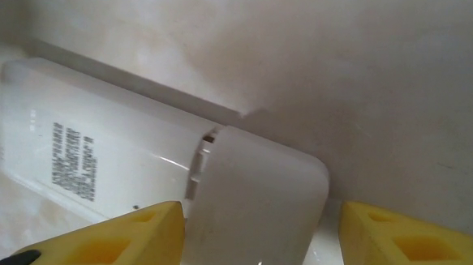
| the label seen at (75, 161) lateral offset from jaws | left by 7 centimeters |
